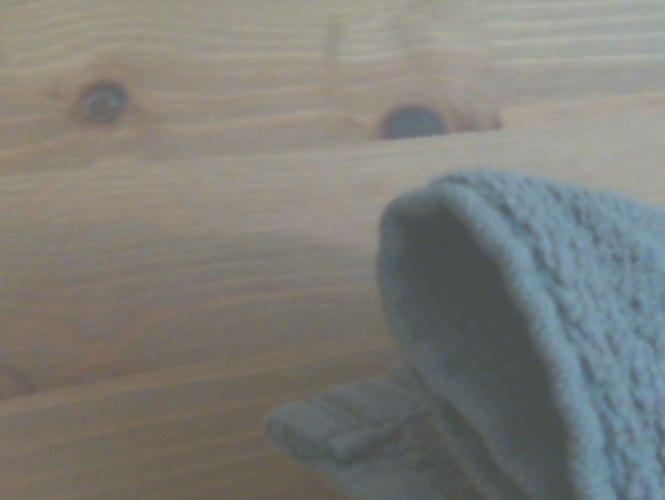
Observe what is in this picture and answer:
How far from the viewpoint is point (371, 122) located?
0.27m

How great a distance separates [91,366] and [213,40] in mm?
82

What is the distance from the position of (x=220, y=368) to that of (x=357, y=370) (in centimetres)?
3.4

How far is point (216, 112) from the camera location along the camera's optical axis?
25.1 cm

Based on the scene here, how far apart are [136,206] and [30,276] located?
2.7 cm

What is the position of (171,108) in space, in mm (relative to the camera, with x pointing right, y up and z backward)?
(-37, 33, -246)

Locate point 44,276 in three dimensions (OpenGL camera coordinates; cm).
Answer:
(-6.1, -0.5, -23.0)

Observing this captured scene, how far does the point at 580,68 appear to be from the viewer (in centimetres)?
29.8

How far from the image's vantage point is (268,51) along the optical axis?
10.18 inches

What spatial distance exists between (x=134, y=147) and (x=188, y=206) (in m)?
0.02

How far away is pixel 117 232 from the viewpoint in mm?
237

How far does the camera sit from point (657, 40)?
0.31 meters

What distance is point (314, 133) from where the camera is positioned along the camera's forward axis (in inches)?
10.23

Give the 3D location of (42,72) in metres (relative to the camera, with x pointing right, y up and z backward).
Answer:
(-0.064, 0.039, -0.236)

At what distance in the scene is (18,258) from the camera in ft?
0.75

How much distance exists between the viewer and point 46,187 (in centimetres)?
23.3

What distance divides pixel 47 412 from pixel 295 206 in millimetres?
73

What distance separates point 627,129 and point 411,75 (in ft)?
0.23
